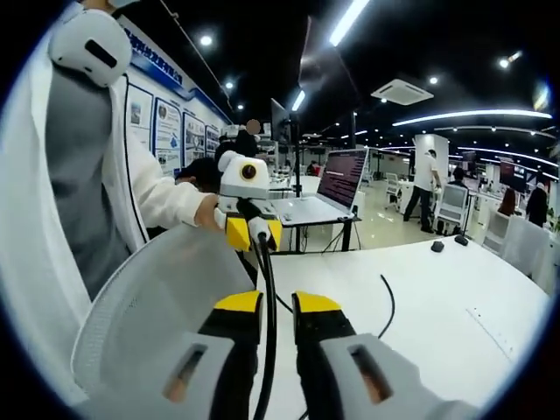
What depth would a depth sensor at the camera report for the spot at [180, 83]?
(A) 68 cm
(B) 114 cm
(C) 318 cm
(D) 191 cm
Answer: D
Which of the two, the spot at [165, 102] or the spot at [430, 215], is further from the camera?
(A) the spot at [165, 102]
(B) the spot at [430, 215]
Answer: B
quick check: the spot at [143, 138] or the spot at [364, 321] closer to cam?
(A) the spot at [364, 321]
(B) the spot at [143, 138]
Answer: A
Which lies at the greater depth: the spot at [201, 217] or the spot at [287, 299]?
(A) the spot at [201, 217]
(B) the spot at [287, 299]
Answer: B
